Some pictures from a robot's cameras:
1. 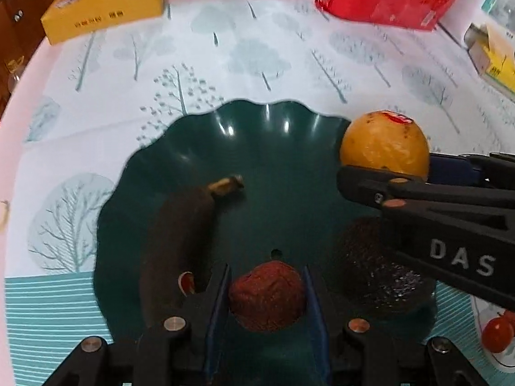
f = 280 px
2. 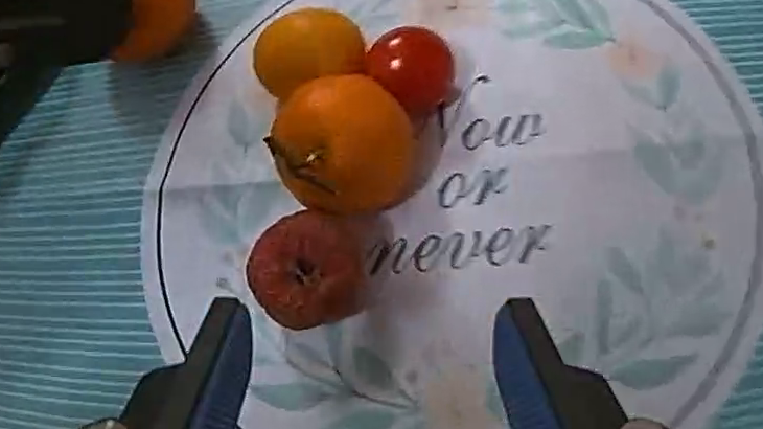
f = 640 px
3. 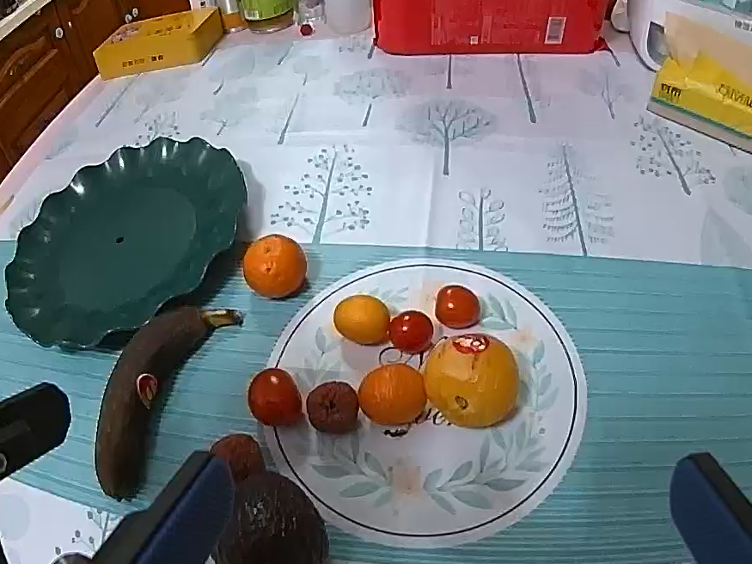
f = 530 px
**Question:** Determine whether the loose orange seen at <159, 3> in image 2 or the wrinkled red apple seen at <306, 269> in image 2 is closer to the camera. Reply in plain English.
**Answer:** Looking at the loose orange seen at <159, 3> in image 2 and the wrinkled red apple seen at <306, 269> in image 2, the camera sits closer to the wrinkled red apple.

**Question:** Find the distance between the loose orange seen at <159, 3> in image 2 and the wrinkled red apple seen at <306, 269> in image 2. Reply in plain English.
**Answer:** The Euclidean distance from the loose orange seen at <159, 3> in image 2 to the wrinkled red apple seen at <306, 269> in image 2 measures 4.4 in.

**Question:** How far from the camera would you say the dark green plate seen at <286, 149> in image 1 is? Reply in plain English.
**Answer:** Looking through the camera, the dark green plate seen at <286, 149> in image 1 is about 8.6 in away.

